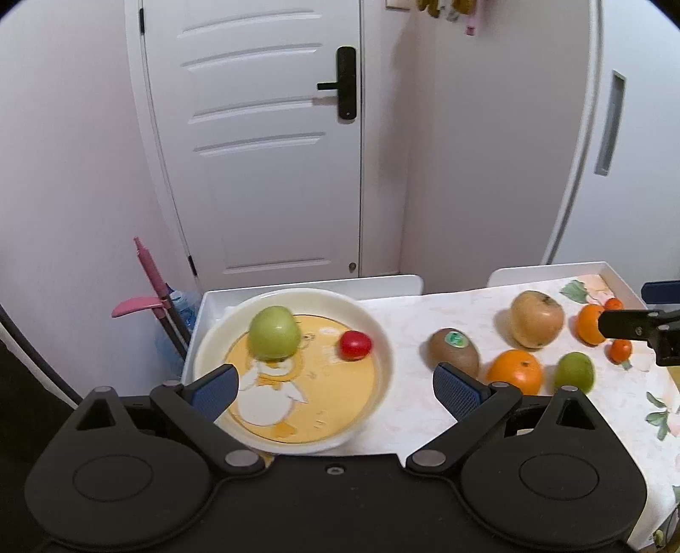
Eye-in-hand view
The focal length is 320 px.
1. How far is the brownish round fruit at [536, 318] located from the smaller green apple at [575, 372], in cm?
7.8 cm
2. Tell me the distance from the viewpoint to the pink mop at [152, 275]. Give it in cm.
44.5 cm
3. Nearer to camera: the white door at [264, 149], or the cream plate at [374, 323]?
the cream plate
4. What's the distance from my viewpoint to the smaller green apple at [575, 372], in cm?
25.8 cm
5. The kiwi at [454, 352] closer than the surface at [430, 312]? Return a boolean.
true
